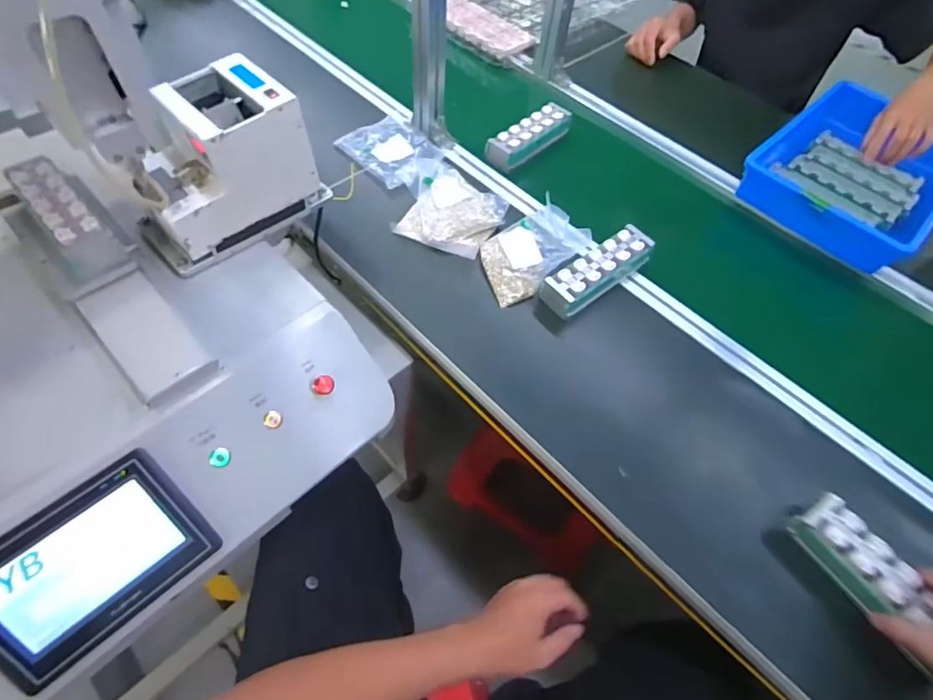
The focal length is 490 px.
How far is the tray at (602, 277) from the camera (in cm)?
74.4
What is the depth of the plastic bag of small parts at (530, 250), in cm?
74.5
